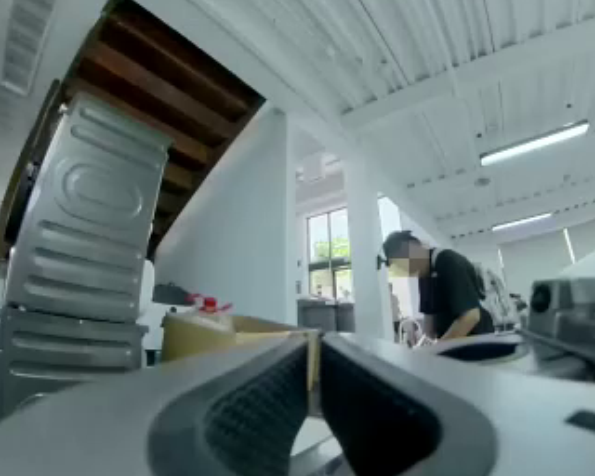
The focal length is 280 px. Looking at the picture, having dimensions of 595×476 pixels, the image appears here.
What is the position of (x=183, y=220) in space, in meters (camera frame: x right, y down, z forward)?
(-1.023, -0.142, 2.426)

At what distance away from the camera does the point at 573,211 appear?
10.823 ft

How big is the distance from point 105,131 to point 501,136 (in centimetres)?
352.0

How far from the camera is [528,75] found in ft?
5.690

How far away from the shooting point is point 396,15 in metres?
1.401

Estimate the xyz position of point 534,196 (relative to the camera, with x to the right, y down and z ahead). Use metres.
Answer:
(3.713, -0.547, 3.523)

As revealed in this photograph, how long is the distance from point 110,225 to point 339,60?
5.964ft

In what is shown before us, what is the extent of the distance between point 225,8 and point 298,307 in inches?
73.41

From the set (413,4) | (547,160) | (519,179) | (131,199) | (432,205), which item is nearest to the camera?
(131,199)

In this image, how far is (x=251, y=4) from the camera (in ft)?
4.374

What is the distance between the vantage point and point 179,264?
230.8cm

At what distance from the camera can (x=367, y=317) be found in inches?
86.25

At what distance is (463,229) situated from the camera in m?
4.142

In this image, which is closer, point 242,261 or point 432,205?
point 242,261

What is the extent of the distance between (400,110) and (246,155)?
132.2 cm

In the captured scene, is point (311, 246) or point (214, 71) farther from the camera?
point (311, 246)

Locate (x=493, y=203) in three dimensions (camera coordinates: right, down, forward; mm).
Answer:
(3162, -479, 3903)

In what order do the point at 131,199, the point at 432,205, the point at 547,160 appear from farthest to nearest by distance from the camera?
the point at 432,205 → the point at 547,160 → the point at 131,199

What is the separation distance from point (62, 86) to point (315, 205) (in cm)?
294.5

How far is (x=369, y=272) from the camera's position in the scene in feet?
7.444

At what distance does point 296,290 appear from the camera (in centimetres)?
170.7

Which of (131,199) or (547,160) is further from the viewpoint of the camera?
(547,160)

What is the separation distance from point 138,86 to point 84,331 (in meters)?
1.475
